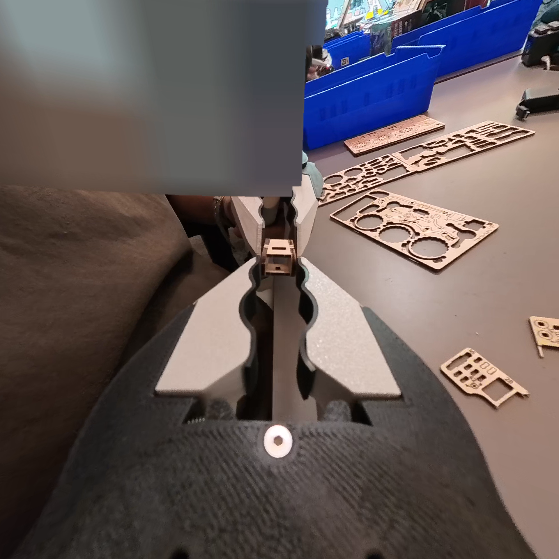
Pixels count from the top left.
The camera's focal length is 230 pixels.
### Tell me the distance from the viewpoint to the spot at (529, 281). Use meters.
Roughly 0.195 meters from the viewpoint.

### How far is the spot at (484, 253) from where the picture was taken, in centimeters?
Its depth is about 22.6 centimeters.

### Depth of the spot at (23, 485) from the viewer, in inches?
Approximately 4.3 inches.

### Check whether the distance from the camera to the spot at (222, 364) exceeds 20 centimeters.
Nope.

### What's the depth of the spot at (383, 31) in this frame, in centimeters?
The camera is 83.0 centimeters from the spot at (383, 31).

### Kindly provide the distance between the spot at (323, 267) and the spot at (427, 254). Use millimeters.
Roughly 109 millimeters.

